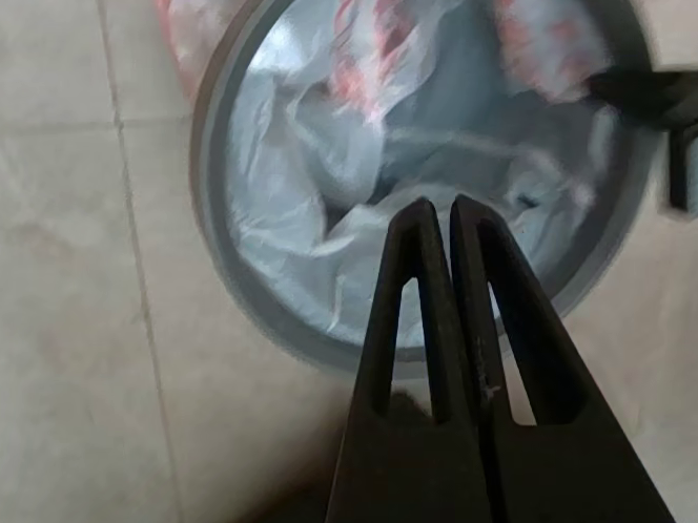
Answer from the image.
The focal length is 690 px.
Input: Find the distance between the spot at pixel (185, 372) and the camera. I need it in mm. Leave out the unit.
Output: 683
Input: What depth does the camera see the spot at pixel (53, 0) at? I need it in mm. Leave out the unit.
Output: 528
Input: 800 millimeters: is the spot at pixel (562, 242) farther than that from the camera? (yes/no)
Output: No
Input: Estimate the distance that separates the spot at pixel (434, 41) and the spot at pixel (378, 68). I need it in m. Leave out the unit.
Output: 0.049
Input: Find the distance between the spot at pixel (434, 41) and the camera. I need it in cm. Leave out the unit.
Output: 44.8
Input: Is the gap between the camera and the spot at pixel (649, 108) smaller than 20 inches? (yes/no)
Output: Yes
